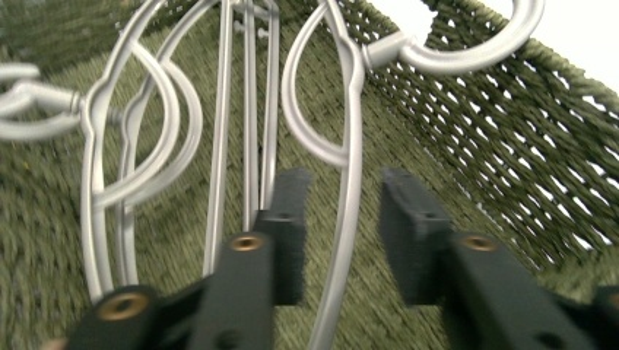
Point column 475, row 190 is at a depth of 227 mm.
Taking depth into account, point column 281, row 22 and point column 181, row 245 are 231 mm apart.
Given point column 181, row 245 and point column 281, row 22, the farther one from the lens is point column 281, row 22.
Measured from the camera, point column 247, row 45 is 294 mm away.
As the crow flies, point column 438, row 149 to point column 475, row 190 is 39 mm.
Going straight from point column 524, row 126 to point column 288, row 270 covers 151 mm.
